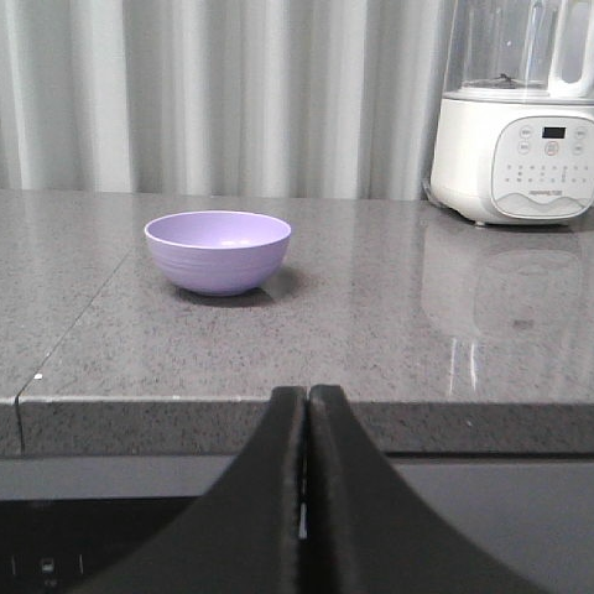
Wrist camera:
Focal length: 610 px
* **axial distance tip to the bowl at (209,253):** 381 mm
* **the bowl at (209,253) offset from gripper (L/R):** left by 80 mm
